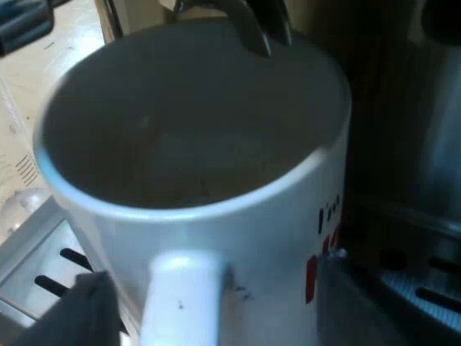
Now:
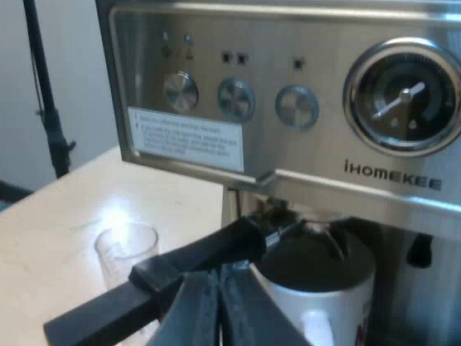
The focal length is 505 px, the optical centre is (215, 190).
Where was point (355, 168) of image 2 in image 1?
out of view
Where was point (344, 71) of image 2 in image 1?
out of view
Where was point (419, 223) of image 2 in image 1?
out of view
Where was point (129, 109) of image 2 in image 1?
out of view
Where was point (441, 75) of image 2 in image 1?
out of view
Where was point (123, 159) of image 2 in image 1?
out of view
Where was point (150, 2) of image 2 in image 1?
out of view
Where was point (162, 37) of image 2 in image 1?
out of view
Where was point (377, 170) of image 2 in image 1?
out of view
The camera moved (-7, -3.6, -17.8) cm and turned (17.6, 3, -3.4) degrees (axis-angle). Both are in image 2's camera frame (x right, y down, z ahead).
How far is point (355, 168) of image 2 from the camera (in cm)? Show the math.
In image 1: out of view, so can't triangulate
Depth ≈ 21.9 cm
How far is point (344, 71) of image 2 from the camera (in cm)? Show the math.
In image 1: out of view, so can't triangulate
Depth ≈ 20.4 cm
